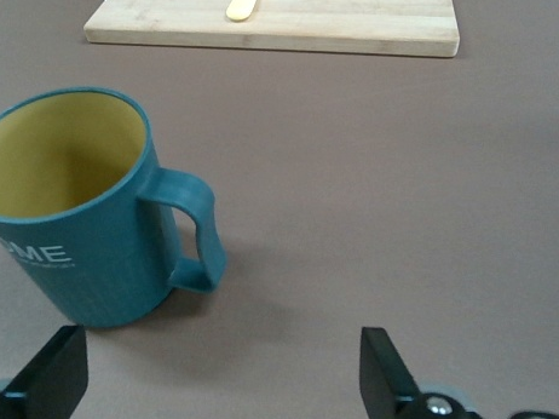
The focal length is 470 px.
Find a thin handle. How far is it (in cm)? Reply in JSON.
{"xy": [183, 190], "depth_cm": 20.0}
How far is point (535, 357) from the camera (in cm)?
22.0
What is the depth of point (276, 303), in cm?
25.0
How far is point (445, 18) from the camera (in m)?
0.398
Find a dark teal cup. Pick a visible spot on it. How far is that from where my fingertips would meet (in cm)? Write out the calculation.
Where the fingertips would meet: pixel (223, 354), depth ≈ 16.4 cm
Dark teal cup: pixel (62, 177), depth ≈ 25.7 cm
Ahead = object depth - fingertip depth = 25.7 - 16.4 = 9.3 cm
Right of the fingertips ≈ -9.4 cm
Down from the fingertips ≈ -6.2 cm
Total distance = sqrt(ahead^2 + right^2 + down^2) = sqrt(9.3^2 + (-9.4)^2 + (-6.2)^2) = 14.6 cm
